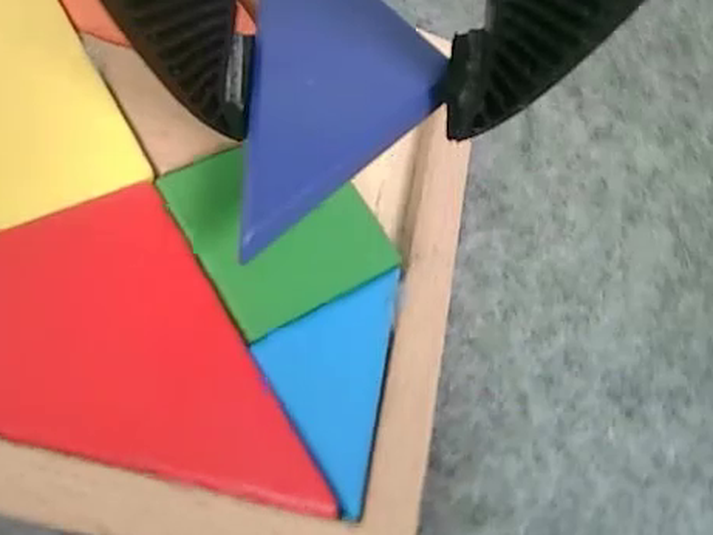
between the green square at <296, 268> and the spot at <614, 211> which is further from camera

the spot at <614, 211>

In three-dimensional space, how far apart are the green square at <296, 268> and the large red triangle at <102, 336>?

~3.7 cm

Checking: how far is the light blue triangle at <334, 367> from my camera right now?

~13.2 cm

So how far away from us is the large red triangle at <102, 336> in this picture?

~12.5 cm

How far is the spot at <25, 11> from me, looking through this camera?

~15.0 cm

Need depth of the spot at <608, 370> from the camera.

~15.3 cm

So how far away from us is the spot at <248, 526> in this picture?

~11.7 cm

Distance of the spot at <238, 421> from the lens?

~12.4 cm

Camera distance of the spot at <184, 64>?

~10.7 cm

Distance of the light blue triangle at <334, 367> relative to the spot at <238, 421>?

~2.0 cm

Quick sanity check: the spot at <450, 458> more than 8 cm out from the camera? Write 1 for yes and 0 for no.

1

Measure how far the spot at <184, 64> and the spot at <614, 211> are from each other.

~11.3 cm

